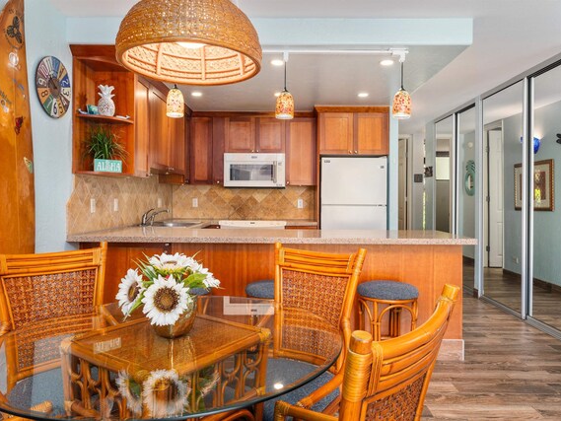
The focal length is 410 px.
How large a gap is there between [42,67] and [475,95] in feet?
14.2

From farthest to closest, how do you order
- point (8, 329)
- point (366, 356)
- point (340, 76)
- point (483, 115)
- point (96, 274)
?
point (483, 115), point (340, 76), point (96, 274), point (8, 329), point (366, 356)

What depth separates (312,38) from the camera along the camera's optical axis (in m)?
2.84

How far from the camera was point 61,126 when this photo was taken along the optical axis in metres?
2.78

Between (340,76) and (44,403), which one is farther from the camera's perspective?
(340,76)

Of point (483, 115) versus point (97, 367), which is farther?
point (483, 115)

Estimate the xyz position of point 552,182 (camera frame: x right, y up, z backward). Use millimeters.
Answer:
(2351, 239, -3552)

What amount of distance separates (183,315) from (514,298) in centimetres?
398

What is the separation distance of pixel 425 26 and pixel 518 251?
8.20 ft

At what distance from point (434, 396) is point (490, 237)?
9.17 ft

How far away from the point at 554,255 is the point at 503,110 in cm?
163

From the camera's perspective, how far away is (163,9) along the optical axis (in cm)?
110

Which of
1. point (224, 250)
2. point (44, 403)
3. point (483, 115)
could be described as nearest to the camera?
point (44, 403)

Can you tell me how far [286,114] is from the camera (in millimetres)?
2596

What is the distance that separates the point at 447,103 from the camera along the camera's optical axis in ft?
16.5

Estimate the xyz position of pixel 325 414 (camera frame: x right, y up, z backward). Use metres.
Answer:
(0.13, -0.61, -1.22)

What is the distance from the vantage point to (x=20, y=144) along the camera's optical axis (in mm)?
2254

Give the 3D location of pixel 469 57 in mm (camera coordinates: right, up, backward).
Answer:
(1616, 1305, -3500)

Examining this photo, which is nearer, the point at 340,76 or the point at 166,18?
the point at 166,18

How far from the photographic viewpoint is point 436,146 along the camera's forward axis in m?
5.81

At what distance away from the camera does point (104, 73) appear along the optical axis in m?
3.18

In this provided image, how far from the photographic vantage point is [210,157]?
506 centimetres

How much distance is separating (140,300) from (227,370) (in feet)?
1.09
